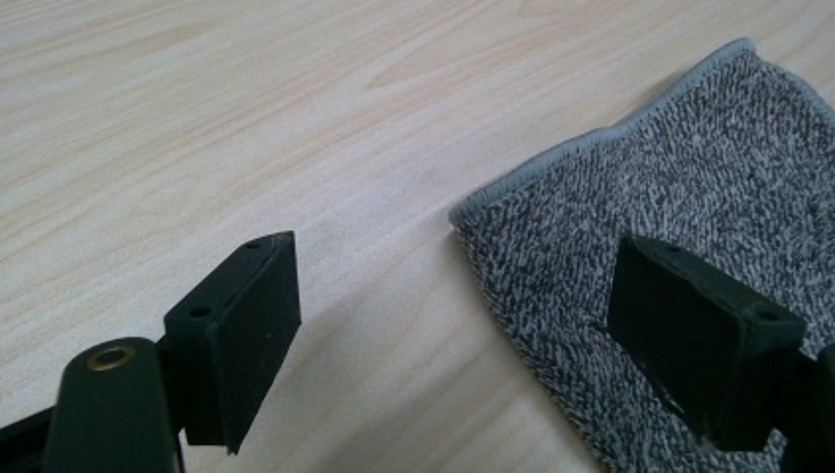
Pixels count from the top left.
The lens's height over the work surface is 0.12 meters.
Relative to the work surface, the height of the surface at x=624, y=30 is 0.00 meters.
